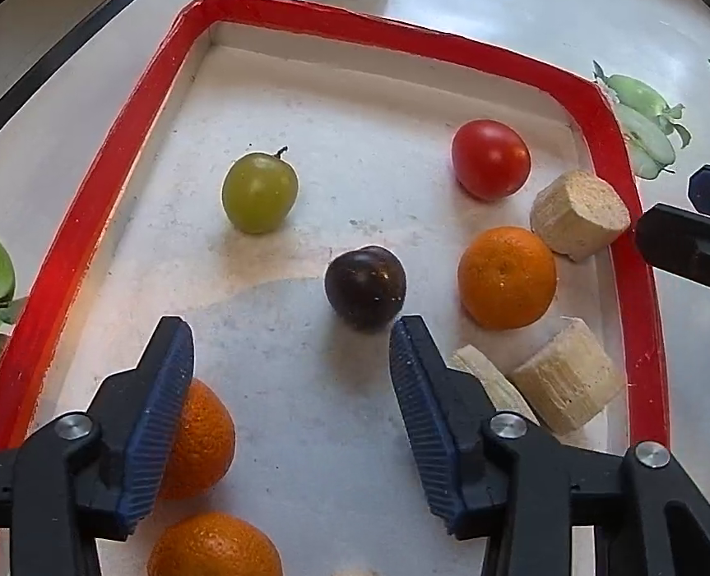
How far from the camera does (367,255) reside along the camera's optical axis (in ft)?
0.529

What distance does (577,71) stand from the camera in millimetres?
271

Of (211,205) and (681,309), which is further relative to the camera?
(681,309)

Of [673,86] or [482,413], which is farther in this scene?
[673,86]

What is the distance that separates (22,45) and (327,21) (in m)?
1.526

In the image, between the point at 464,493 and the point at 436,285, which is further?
the point at 436,285

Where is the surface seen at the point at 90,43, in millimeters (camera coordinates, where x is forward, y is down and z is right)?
(184, -106, -117)

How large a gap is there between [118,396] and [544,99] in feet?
0.755

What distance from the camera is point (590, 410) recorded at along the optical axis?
148 millimetres

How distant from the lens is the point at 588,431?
17.2cm

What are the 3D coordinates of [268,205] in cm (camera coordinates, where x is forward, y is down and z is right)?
(17.0, -2.8, -2.9)

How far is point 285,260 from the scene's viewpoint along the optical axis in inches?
7.09

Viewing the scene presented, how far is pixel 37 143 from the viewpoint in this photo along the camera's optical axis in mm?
165

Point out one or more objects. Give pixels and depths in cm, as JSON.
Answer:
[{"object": "red tray", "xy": [85, 227], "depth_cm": 14.9}]

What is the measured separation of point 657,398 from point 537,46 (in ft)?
0.726

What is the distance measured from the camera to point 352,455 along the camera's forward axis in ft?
0.511

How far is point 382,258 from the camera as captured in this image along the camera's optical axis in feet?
0.528

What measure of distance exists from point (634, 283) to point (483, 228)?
68mm
